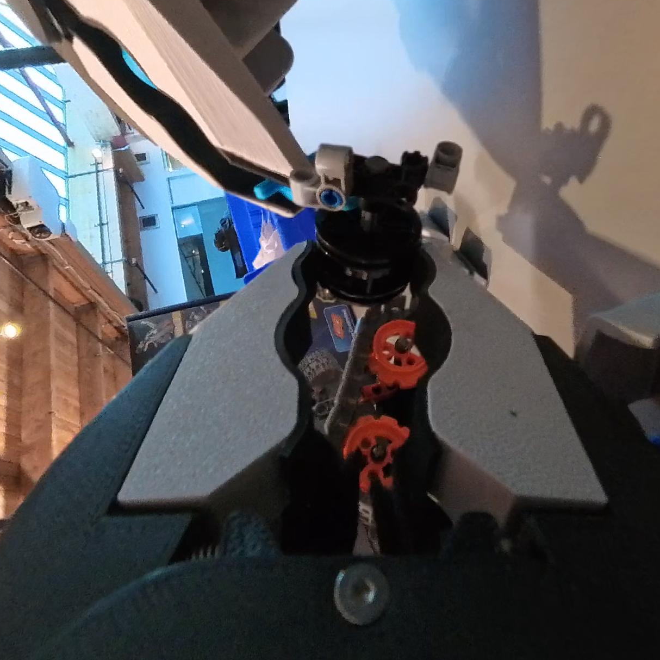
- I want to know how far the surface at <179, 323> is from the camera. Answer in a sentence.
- From the viewpoint of this photo, the surface at <179, 323> is 454 millimeters away.
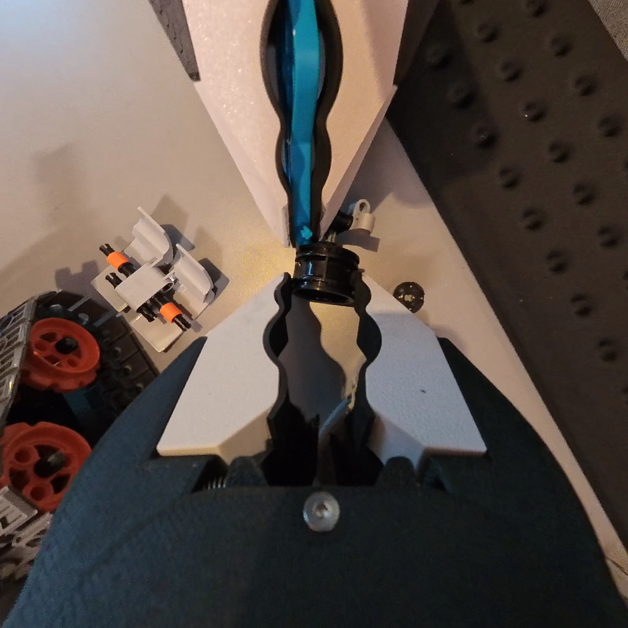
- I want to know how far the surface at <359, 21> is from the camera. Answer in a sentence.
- From the viewpoint of this photo, the surface at <359, 21> is 81 millimeters away.
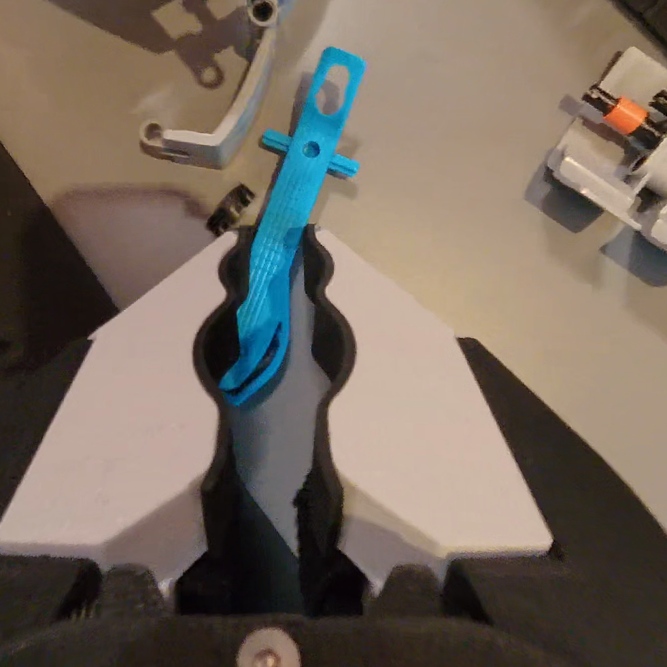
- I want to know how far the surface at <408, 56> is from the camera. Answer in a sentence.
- From the viewpoint of this photo, the surface at <408, 56> is 158 millimeters away.
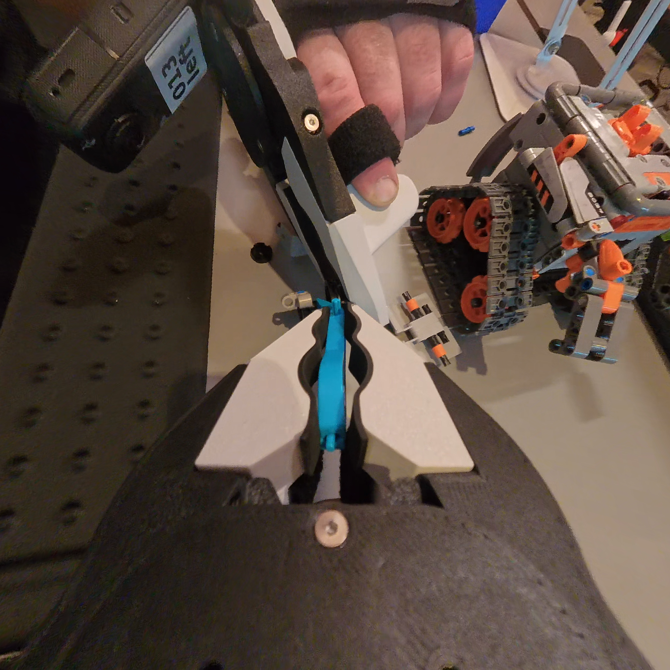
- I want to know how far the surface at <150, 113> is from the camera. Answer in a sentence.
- From the viewpoint of this photo, the surface at <150, 113> is 136 millimeters away.
